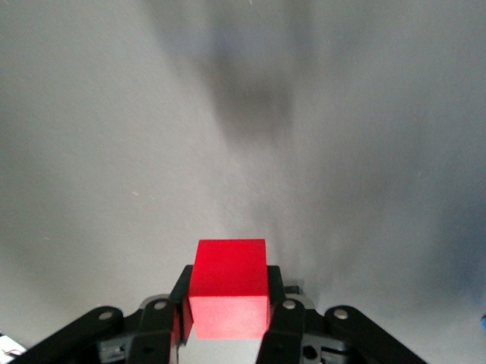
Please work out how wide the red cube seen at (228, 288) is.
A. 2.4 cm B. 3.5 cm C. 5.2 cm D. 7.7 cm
B. 3.5 cm
